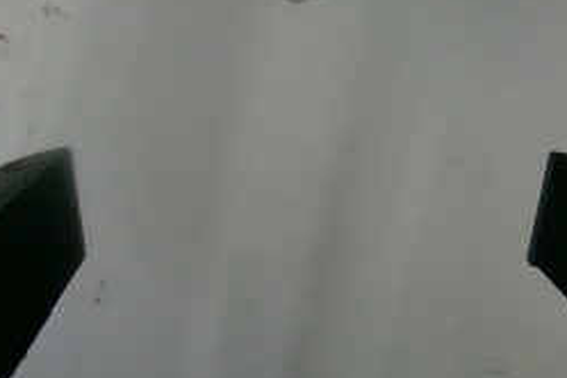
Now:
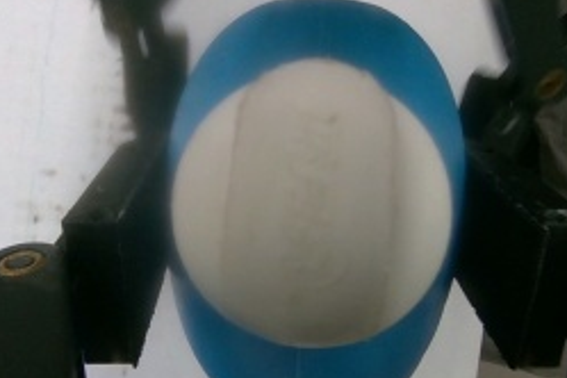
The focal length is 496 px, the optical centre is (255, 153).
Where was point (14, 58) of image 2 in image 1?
out of view
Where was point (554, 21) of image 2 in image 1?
moved
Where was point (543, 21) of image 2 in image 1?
moved
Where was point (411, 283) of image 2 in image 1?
moved
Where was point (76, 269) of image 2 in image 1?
on the gripper
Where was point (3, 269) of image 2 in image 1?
on the gripper
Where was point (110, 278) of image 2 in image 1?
moved
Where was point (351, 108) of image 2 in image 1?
out of view
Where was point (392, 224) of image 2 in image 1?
moved
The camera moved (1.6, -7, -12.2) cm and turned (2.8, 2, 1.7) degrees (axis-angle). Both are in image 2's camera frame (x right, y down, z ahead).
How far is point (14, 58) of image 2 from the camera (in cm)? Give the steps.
Same point in image 1: out of view, so can't triangulate
Estimated depth ≈ 32.7 cm
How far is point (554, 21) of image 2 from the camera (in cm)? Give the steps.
Same point in image 1: it moved, so can't triangulate
Estimated depth ≈ 10.2 cm
